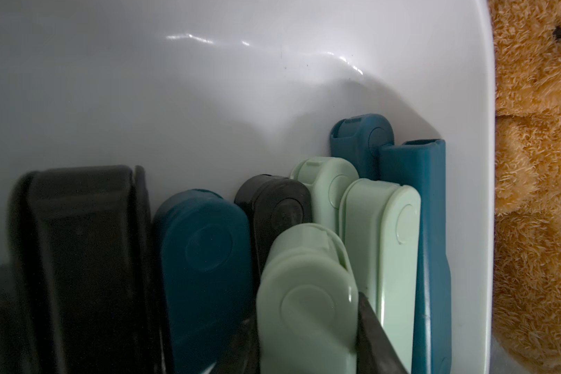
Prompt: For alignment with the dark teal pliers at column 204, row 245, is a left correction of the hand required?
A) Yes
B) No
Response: A)

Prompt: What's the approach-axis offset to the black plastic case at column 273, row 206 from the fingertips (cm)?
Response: 1.6 cm

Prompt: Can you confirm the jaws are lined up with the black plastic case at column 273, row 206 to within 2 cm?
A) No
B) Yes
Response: A)

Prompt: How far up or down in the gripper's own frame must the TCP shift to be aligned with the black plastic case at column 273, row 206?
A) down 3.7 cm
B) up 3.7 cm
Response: B)

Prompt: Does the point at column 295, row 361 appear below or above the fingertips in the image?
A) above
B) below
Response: B)

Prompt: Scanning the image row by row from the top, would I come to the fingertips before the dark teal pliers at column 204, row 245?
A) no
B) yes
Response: A)

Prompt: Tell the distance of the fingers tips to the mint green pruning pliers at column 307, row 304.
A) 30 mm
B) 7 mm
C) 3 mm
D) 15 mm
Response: A)

